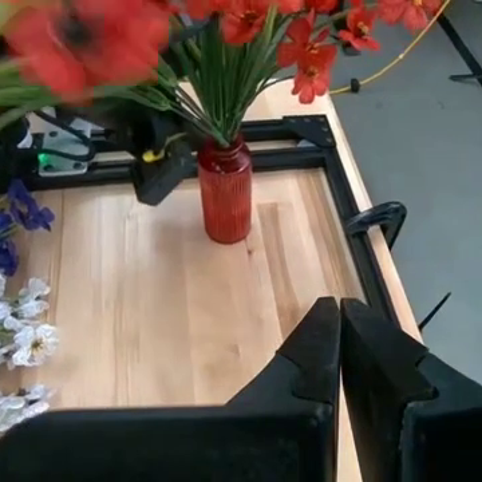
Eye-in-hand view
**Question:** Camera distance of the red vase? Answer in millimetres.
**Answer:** 426

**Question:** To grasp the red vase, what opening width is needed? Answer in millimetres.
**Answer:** 49

